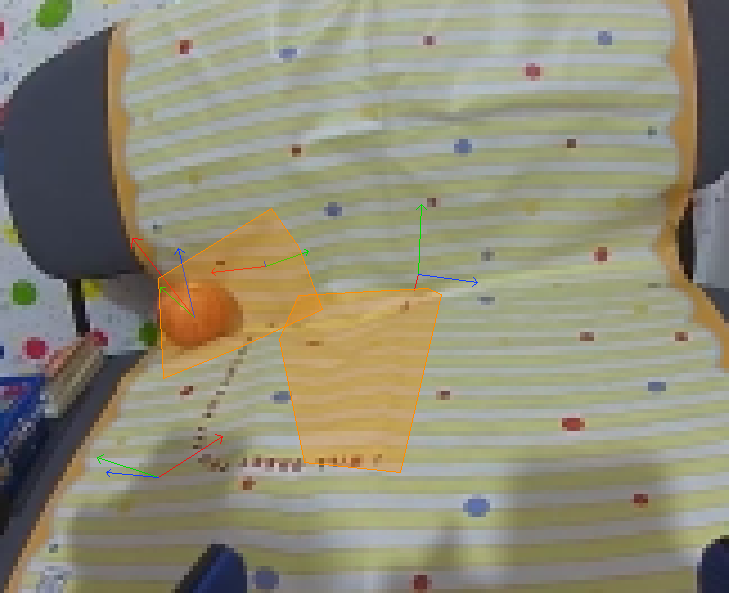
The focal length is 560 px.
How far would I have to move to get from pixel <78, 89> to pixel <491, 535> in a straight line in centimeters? Roughly 60.0 cm.
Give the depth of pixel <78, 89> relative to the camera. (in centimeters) It's roughly 54.3 cm from the lens.
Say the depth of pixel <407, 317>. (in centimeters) Approximately 52.1 cm.
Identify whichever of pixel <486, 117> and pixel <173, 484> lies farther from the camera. Pixel <486, 117> is further away.
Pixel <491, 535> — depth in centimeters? 29.3 cm from the camera.
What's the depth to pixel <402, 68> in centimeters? About 48.5 cm from the camera.
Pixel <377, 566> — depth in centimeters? 29.2 cm, roughly.
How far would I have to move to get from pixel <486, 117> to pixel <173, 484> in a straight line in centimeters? ~40.4 cm
